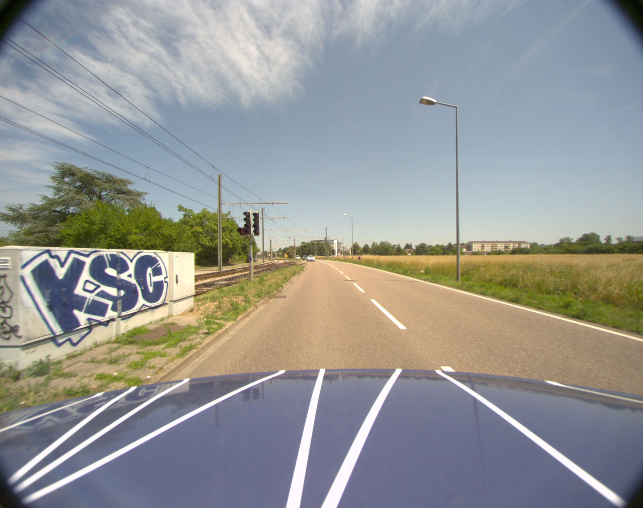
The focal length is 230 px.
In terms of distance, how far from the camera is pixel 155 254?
72.3 ft

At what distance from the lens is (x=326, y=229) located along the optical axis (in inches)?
2975

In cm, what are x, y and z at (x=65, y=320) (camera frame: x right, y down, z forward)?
(-334, 83, 294)

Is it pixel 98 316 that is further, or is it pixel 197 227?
pixel 197 227

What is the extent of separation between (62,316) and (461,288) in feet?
37.1

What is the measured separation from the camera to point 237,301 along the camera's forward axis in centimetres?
704

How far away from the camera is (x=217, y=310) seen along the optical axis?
5.59 m

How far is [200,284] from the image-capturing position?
534 inches

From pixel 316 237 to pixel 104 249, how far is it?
5966 centimetres

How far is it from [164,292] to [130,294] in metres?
0.85

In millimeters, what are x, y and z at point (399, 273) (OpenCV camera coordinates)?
(5685, 1290, 16823)

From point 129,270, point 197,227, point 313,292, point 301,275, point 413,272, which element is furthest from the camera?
point 197,227

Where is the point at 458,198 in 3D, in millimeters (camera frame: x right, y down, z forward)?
(6244, -2687, 10392)

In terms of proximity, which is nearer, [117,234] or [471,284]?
[471,284]

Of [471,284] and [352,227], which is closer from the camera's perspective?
[471,284]

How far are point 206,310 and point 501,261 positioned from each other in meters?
17.0

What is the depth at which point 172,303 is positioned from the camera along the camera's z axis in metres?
4.99

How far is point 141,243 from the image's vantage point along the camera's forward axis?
20663 millimetres

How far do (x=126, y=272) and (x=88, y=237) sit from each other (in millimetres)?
23134

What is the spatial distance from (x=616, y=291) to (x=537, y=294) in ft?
4.77

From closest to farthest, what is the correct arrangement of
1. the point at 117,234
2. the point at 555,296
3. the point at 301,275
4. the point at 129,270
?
1. the point at 129,270
2. the point at 555,296
3. the point at 301,275
4. the point at 117,234

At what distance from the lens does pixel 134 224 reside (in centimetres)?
2213

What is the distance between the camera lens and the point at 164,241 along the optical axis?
2323 cm
